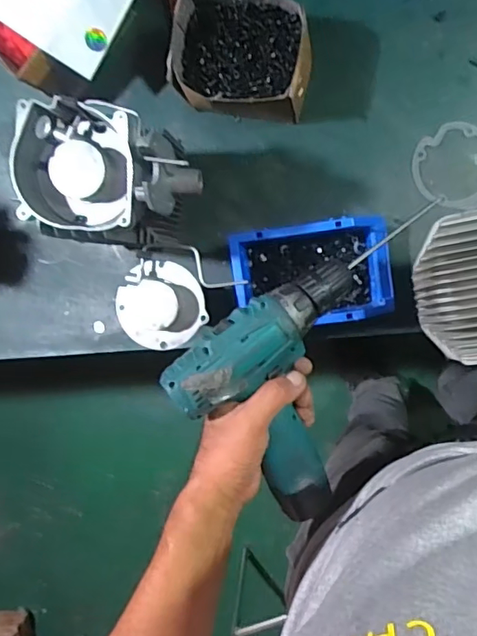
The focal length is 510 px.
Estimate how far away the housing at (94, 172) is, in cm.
49.7
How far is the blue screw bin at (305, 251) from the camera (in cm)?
60.7
